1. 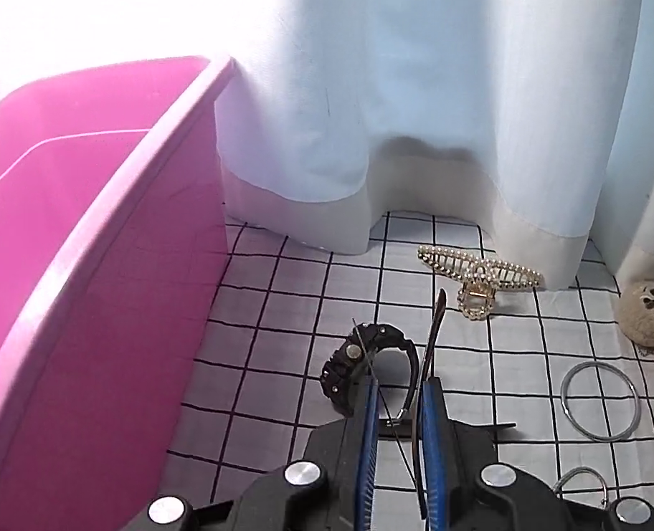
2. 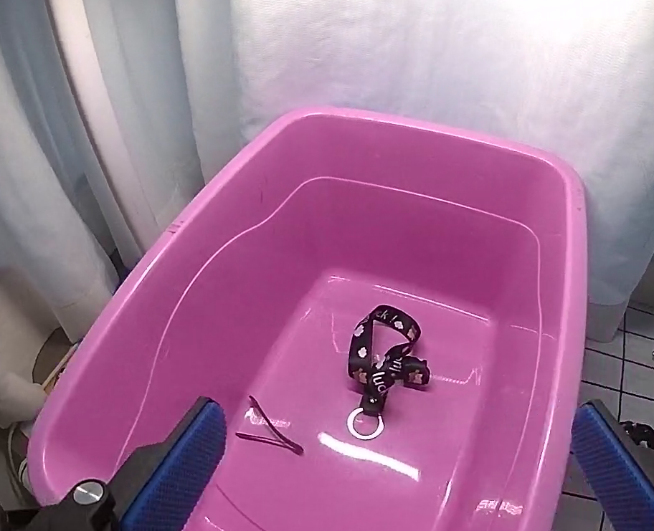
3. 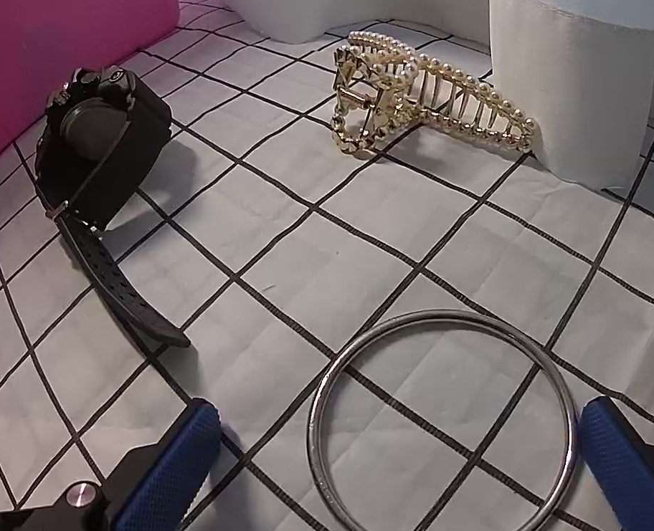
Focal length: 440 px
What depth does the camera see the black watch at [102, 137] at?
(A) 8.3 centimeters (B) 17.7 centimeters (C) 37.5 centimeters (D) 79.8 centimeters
(B)

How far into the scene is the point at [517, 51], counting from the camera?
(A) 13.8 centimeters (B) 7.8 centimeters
(A)

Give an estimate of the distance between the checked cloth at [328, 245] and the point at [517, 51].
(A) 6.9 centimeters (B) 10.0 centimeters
(B)

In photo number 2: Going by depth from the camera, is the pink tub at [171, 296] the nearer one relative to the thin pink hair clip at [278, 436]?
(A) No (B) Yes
(B)

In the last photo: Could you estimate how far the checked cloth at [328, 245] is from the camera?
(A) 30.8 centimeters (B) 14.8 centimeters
(B)

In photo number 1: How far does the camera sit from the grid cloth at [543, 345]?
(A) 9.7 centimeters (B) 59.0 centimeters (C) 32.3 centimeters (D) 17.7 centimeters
(C)

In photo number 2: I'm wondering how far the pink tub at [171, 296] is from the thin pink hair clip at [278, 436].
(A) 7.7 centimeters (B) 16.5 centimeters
(B)

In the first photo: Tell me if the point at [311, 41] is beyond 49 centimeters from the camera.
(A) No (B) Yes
(A)

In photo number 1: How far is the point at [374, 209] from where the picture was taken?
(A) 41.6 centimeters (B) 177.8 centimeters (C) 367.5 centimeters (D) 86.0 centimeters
(A)

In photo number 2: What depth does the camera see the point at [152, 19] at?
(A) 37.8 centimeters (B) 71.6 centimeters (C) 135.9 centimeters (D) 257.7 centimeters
(A)

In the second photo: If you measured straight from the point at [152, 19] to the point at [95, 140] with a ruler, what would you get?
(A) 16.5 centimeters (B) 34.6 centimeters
(A)

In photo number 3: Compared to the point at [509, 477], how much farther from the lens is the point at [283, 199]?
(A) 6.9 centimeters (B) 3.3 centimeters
(A)

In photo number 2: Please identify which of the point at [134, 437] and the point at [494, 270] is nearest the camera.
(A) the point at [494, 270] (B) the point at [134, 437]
(B)

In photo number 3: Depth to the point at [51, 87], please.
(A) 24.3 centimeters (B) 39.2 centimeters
(A)

